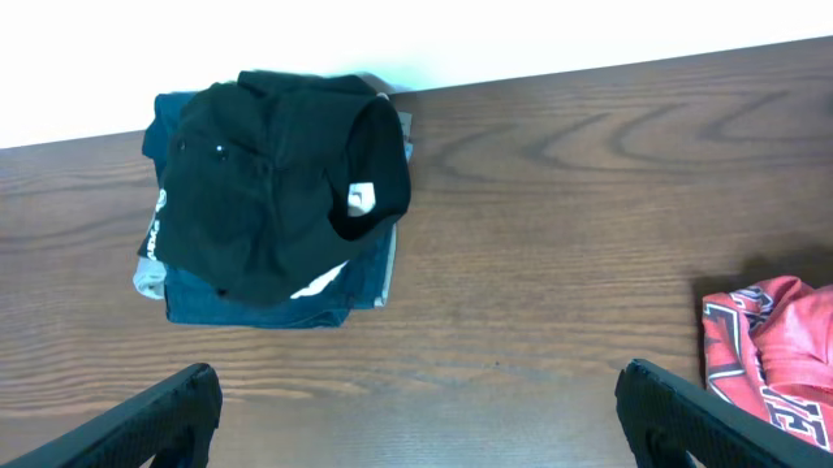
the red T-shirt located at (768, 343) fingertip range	43 cm.
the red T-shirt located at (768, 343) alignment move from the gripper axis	Right 31 cm, then down 18 cm.
